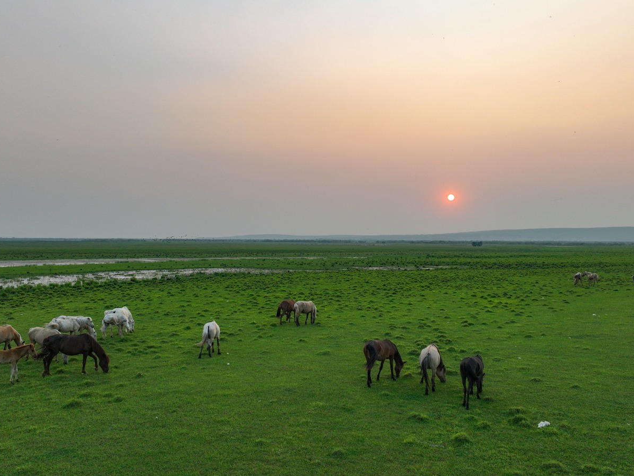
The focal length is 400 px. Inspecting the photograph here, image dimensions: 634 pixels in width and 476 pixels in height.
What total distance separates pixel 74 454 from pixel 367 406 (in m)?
7.47

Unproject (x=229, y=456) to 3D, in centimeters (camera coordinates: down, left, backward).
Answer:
(488, 197, -891)

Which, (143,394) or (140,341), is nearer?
(143,394)

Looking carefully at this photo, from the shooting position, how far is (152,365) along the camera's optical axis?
1549cm

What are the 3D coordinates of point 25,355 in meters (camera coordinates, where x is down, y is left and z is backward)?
(4.49, 11.14, -15.05)

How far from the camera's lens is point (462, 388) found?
13298 millimetres

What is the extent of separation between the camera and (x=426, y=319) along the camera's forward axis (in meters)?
24.8

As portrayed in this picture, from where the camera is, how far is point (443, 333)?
68.9ft

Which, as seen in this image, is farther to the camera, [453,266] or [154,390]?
[453,266]

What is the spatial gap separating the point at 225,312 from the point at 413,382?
16512 mm

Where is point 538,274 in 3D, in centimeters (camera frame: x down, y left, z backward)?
(506, -3000, -5558)

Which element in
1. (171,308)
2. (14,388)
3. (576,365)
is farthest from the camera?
(171,308)

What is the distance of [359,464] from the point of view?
874 centimetres

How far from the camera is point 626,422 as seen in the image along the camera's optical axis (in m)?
10.7

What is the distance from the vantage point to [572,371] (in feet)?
49.1

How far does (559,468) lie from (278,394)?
293 inches

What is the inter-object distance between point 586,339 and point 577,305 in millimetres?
11907

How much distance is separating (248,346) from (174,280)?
3135cm

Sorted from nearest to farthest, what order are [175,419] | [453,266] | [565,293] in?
[175,419]
[565,293]
[453,266]

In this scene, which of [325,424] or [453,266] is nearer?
[325,424]

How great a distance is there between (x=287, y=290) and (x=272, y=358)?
2314 cm

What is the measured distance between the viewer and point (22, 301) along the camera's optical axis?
30553 millimetres

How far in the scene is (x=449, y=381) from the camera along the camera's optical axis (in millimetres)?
13941
